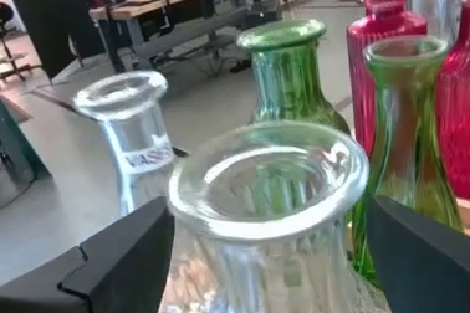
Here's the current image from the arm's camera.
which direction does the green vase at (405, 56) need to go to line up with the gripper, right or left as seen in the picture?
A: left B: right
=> A
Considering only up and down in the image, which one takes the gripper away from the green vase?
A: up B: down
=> B
